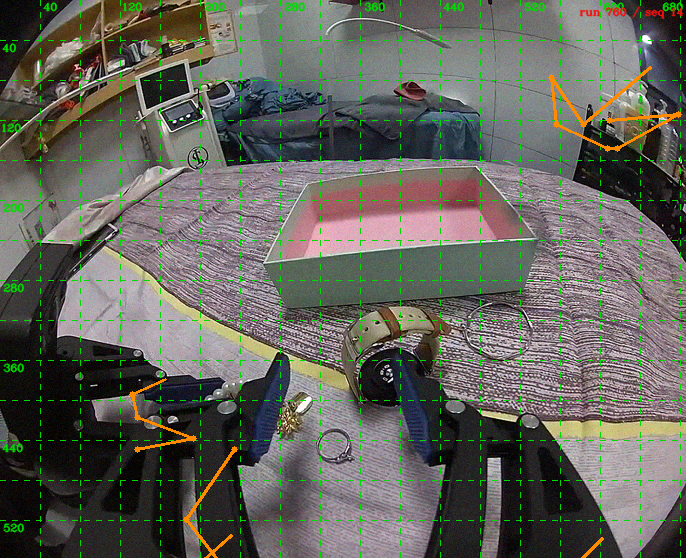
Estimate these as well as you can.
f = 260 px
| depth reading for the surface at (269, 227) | 334 mm |
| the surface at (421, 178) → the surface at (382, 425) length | 247 mm |
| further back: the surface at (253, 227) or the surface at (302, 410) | the surface at (253, 227) |
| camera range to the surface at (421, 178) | 264 mm |
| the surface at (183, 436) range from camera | 65 mm |
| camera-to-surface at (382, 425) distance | 130 mm |
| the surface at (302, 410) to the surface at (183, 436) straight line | 89 mm |
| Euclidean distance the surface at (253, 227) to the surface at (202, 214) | 134 mm |
